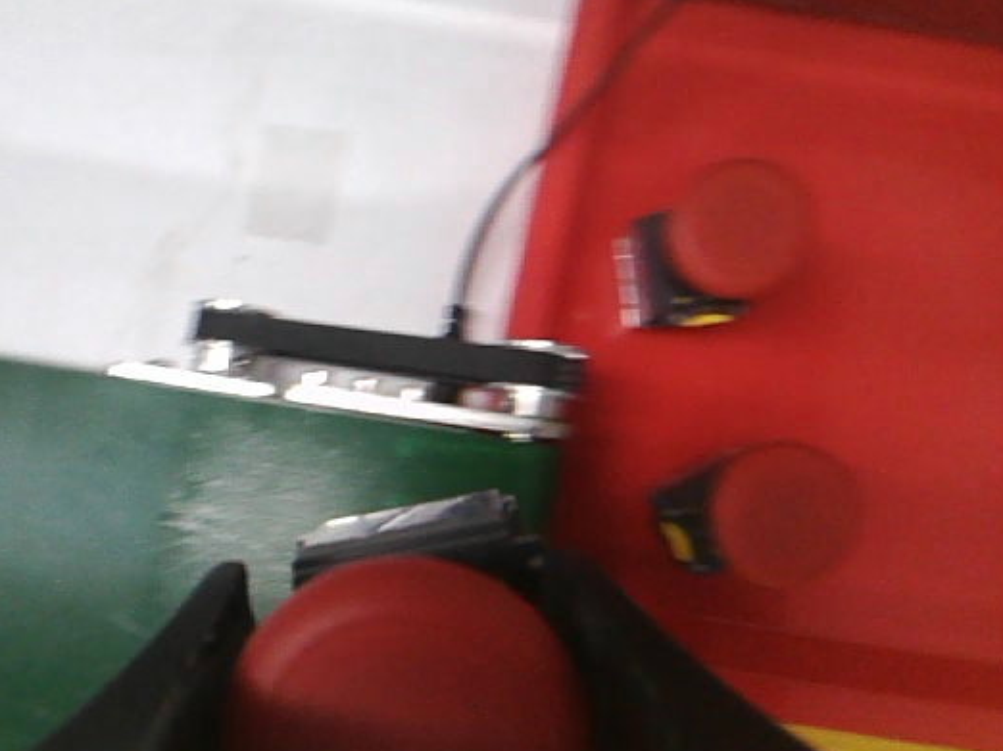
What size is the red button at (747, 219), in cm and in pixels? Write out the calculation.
Actual size ≈ 3.9 cm
Endpoints: (698, 287), (784, 171)
Size in the image = √((784 − 698)² + (287 − 171)²) = 144 px
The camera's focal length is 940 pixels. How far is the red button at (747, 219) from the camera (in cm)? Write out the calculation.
Depth = focal length × actual size ÷ size in the image = 940 × 3.9 ÷ 144 = 25.5 cm
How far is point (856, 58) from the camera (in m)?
0.341
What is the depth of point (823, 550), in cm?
24.5
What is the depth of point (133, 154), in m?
0.339
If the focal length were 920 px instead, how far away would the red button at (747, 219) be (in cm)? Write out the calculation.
Depth = focal length × actual size ÷ size in the image = 920 × 3.9 ÷ 144 = 24.9 cm
